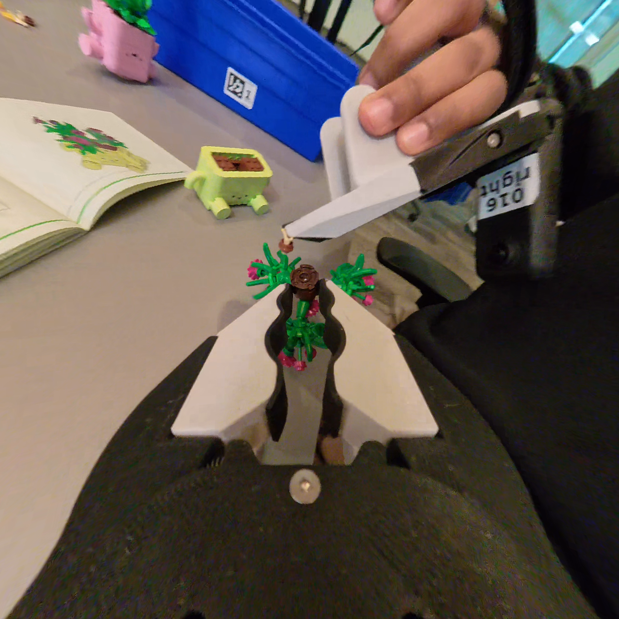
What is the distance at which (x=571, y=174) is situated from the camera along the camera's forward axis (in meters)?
0.21

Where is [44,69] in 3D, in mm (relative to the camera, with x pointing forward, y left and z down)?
(248, 254, -229)

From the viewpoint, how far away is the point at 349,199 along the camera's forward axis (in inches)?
4.77

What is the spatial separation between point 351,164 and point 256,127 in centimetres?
34.3

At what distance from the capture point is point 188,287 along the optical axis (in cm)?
20.1

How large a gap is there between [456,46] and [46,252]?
0.25 meters

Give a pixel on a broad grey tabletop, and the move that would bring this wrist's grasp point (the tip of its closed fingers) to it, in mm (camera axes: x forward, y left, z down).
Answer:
(100,301), offset (14, 134, 9)

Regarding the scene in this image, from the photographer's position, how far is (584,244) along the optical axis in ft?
0.67

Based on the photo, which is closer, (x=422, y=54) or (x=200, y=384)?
(x=200, y=384)

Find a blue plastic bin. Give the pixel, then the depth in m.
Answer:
[261, 67], 0.329 m

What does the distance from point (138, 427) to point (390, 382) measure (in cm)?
6.8

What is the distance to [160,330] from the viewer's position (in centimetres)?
17.5

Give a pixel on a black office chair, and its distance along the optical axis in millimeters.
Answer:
[425, 268], 454 millimeters

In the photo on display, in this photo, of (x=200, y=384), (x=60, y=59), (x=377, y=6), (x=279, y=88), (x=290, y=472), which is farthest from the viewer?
(x=279, y=88)

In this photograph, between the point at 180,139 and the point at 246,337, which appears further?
the point at 180,139

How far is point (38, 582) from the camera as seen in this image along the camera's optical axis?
0.140 ft

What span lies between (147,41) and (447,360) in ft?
1.49

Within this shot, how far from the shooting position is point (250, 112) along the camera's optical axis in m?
0.38

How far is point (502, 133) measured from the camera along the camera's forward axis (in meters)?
0.12

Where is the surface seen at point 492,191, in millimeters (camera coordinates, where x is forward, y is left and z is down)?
(184, -130, -83)
